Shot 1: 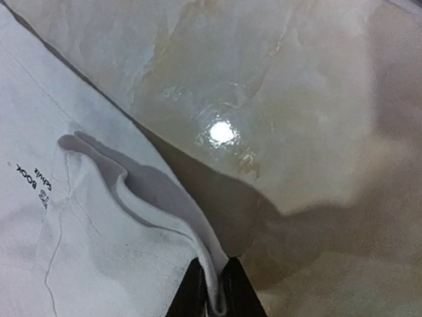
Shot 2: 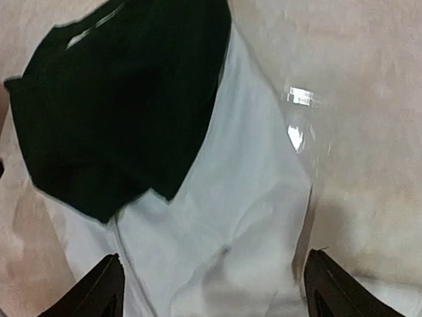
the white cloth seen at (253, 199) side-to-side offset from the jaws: 33 mm to the right
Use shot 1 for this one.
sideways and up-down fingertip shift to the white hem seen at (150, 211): 24 mm to the left and 11 mm up
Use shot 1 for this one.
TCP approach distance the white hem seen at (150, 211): 19 mm
